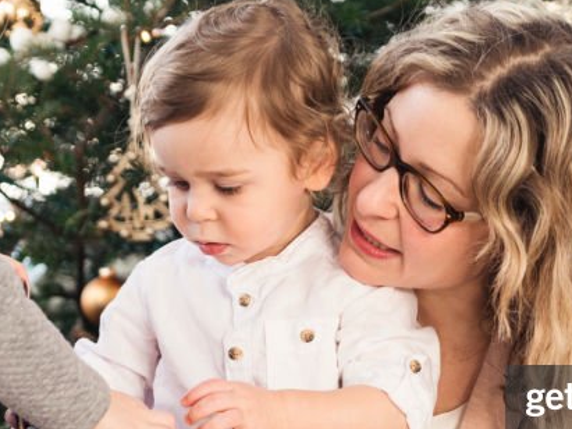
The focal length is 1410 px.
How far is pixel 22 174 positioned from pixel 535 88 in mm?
1116

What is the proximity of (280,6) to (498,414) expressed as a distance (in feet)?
1.56

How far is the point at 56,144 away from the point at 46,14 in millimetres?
517

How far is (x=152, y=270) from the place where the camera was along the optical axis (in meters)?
1.44

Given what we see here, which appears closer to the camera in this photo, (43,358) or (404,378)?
(43,358)

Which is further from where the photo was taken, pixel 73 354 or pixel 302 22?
pixel 302 22

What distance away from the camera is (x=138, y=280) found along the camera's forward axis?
4.75 feet

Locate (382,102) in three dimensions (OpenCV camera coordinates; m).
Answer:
(0.10, -0.11, 1.40)

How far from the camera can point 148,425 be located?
1.16 meters

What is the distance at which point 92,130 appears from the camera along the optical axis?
2.13 m

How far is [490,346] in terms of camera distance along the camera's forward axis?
1443mm

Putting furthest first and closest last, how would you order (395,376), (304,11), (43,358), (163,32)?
(163,32) > (304,11) > (395,376) > (43,358)

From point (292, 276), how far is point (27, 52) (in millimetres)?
798

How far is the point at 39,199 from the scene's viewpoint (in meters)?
2.34

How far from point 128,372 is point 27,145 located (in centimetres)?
69

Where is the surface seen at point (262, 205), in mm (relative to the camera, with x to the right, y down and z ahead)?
(-23, -9, 1366)

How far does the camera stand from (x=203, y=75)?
1347 millimetres

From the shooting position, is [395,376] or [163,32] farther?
[163,32]

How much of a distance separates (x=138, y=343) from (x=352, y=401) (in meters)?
0.27

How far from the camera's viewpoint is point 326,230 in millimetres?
1444

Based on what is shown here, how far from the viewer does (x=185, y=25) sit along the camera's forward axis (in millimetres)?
1449

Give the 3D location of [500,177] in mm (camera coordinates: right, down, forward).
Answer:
(200, -35, 1306)

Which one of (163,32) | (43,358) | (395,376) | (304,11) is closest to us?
(43,358)
